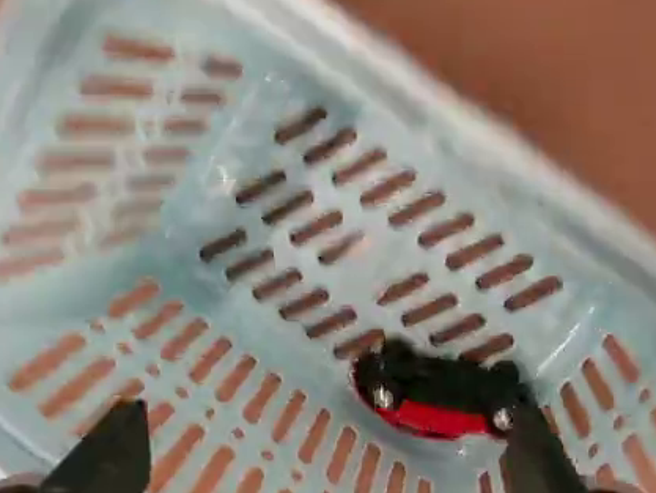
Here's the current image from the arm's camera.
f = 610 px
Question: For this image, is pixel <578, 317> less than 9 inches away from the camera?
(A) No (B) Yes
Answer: A

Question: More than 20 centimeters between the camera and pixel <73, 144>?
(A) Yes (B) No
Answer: A

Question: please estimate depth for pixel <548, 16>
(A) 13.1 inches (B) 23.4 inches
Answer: A

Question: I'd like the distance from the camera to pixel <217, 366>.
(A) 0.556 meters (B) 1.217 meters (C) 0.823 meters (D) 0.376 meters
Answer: D

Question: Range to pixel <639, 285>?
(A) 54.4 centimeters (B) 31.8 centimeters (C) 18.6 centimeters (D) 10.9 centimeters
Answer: C

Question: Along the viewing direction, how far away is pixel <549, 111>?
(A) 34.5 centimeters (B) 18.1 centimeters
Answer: A

